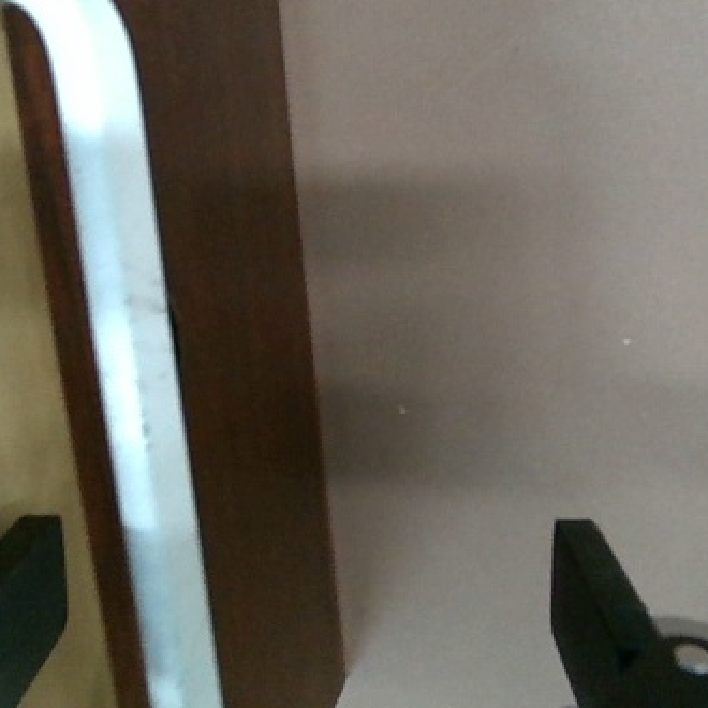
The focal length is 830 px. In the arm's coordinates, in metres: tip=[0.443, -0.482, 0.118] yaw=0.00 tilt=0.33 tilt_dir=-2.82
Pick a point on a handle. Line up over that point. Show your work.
Handle: at (116, 331)
Where the gripper would land: (447, 364)
Gap right in the picture ≈ -0.020 m
Gap up in the picture ≈ 0.055 m
Picture right, in the arm's axes = (cos(yaw), sin(yaw)) = (cos(0.00), sin(0.00)) = (1.000, 0.000)
Picture up, in the arm's axes = (-sin(yaw), cos(yaw)) = (0.000, 1.000)
Move = gap right × picture right + gap up × picture up = -0.020 × (1.000, 0.000) + 0.055 × (0.000, 1.000) = (-0.020, 0.055) m
Goal = tip + move = (0.443, -0.482) + (-0.020, 0.055) = (0.423, -0.427) m
Length of the move = √((-0.020)² + 0.055²) = 0.059 m
Already lined up (within 0.02 m)? 0.059 ≥ 0.02, so no
